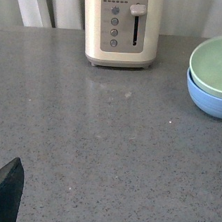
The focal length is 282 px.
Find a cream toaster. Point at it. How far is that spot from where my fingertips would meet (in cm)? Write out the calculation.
Where the fingertips would meet: at (136, 168), depth ≈ 10.2 cm
Cream toaster: at (124, 14), depth ≈ 51.5 cm
Forward = object depth - fingertip depth = 51.5 - 10.2 = 41.3 cm
Right of the fingertips ≈ 1.5 cm
Down from the fingertips ≈ -19.6 cm
Distance = sqrt(forward^2 + right^2 + down^2) = sqrt(41.3^2 + 1.5^2 + (-19.6)^2) = 45.7 cm
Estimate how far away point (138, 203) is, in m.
0.307
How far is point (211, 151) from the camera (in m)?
0.383
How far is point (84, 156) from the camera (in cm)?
36.5
